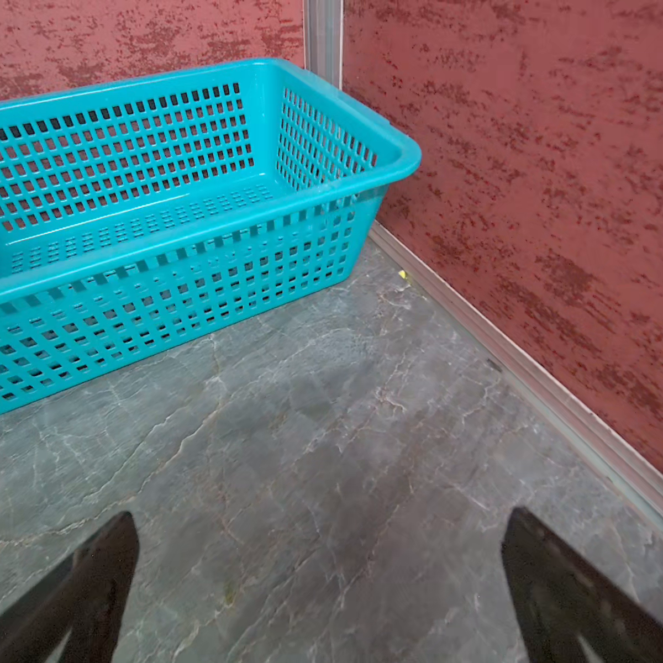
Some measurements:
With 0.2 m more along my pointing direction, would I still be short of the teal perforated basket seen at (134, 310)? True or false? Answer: false
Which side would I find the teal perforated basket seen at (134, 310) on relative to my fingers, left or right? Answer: Left, judging by the image.
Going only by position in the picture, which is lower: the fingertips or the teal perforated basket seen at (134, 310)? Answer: The fingertips are lower in the picture.
